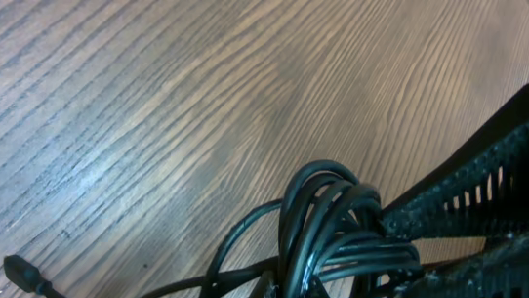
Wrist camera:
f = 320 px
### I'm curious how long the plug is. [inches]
0.8in

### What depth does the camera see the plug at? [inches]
6.4in

